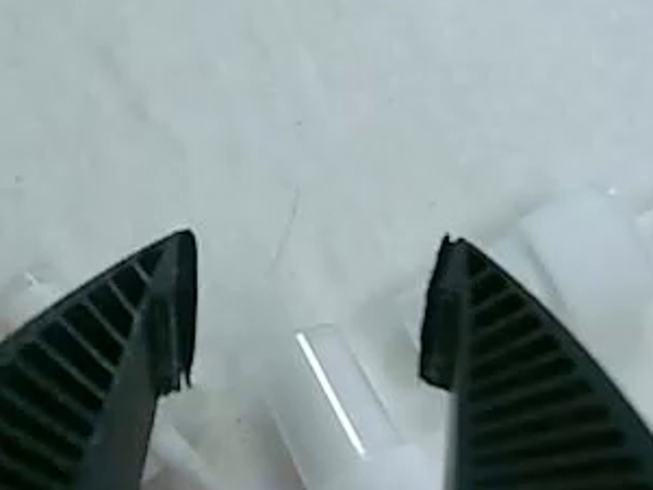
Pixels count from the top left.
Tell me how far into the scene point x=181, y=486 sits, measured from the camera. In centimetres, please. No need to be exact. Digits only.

19

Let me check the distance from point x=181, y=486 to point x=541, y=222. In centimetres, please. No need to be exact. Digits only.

9

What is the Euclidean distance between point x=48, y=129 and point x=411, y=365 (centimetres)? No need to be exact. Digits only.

10

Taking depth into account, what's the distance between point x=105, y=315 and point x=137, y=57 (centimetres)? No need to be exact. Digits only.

12

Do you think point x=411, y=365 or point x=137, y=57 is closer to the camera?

point x=411, y=365

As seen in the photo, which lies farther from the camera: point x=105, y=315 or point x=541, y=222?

point x=541, y=222

